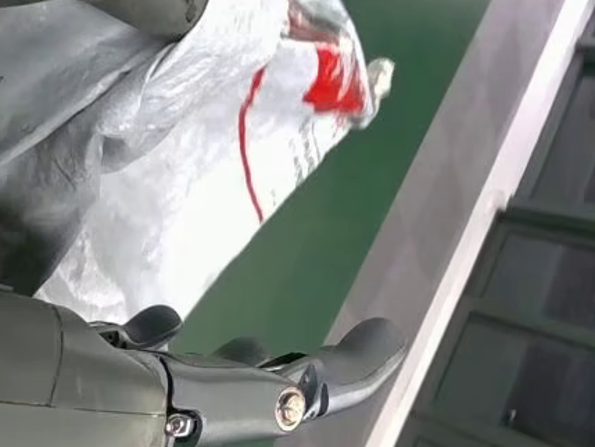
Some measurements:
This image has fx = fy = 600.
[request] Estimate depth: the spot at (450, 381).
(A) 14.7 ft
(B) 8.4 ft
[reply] B
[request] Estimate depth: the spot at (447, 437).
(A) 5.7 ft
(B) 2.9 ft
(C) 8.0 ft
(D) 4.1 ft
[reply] C
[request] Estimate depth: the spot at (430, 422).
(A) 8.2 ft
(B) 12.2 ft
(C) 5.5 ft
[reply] A
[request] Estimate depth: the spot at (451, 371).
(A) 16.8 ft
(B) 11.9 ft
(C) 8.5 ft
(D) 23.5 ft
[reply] C
